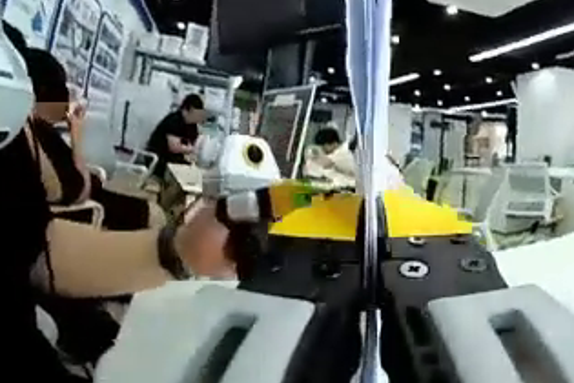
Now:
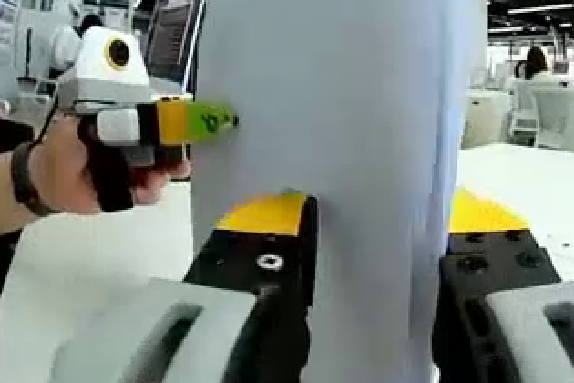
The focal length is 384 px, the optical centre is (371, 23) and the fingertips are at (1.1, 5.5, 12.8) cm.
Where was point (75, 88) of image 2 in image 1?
[218, 181]
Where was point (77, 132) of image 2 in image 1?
[216, 214]
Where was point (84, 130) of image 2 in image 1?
[222, 212]
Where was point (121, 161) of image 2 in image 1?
[251, 236]
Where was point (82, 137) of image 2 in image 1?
[221, 219]
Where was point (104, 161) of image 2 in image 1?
[239, 238]
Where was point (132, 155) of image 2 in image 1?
[256, 230]
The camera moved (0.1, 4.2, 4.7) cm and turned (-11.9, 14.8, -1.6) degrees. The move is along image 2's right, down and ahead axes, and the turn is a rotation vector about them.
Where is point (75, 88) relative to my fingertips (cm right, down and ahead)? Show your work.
Same point in image 1: (218, 181)
Lens distortion: too large to triangulate
Depth by eye: about 22.4 cm
Right of the camera: about -22.3 cm
Down from the camera: about 4.9 cm
From the fingertips = (right, down, depth) - fingertips = (-22.3, 4.9, 22.4) - (1.1, 5.5, 12.8) = (-23.4, -0.6, 9.6) cm
Would closing now pinch that exact spot? no
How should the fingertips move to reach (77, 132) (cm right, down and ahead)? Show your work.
Same point in image 1: (216, 214)
Lens distortion: too large to triangulate
Depth by eye: about 21.8 cm
Right of the camera: about -22.1 cm
Down from the camera: about 8.2 cm
From the fingertips = (right, down, depth) - fingertips = (-22.1, 8.2, 21.8) - (1.1, 5.5, 12.8) = (-23.2, 2.7, 9.0) cm
Would closing now pinch that exact spot? no
